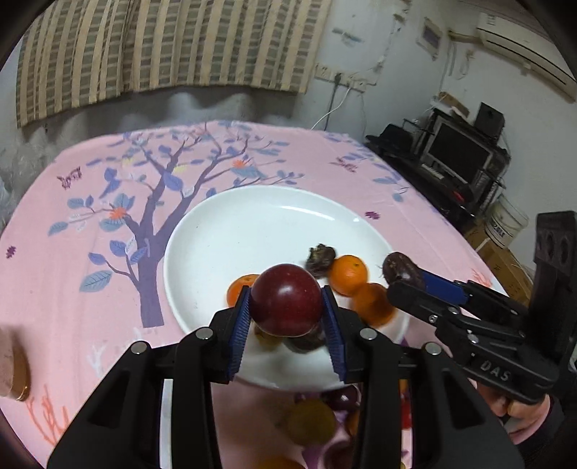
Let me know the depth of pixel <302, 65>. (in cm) Around 73.1cm.
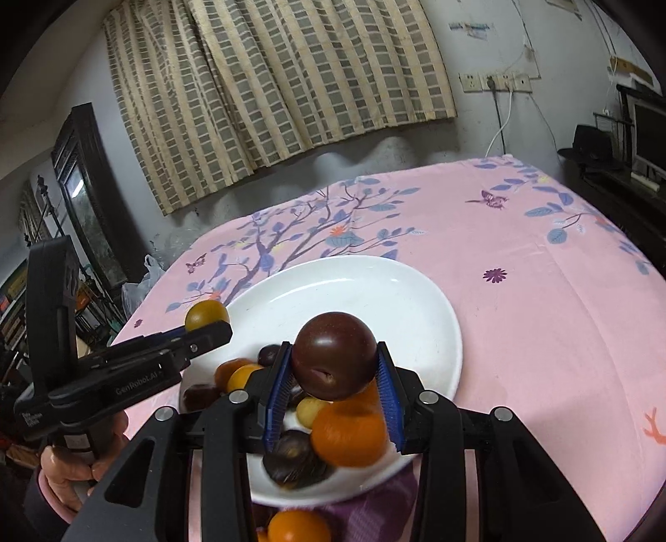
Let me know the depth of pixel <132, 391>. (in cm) Around 8.6cm.
